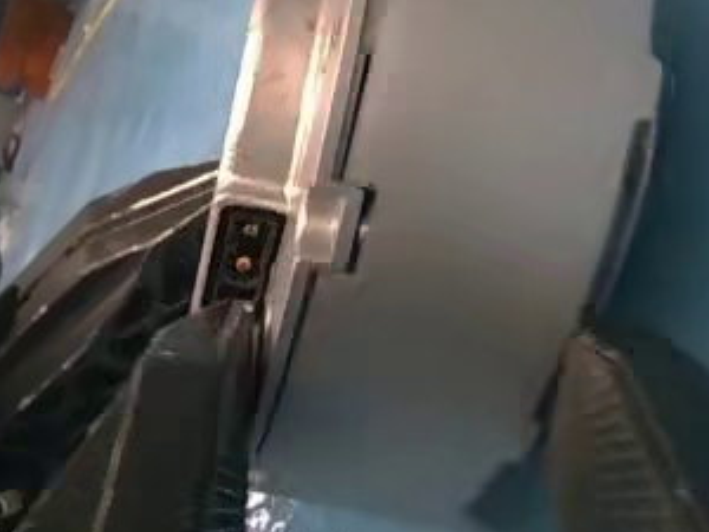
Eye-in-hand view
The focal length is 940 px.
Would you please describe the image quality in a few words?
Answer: Soft, somewhat blurry, low detail
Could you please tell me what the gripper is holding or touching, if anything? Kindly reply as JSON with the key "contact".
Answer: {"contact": "a grey object with a shiny metallic edge"}
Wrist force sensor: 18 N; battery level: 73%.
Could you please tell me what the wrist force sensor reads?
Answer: The wrist force sensor reads 18 N.
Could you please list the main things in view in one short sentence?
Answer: In view are dark gripper fingers, a grey object with a metallic edge and a small black socket-like recess, a blue surface, and a blurry orange-brown item in the corner.
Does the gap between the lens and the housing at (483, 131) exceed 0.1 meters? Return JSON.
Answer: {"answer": false}
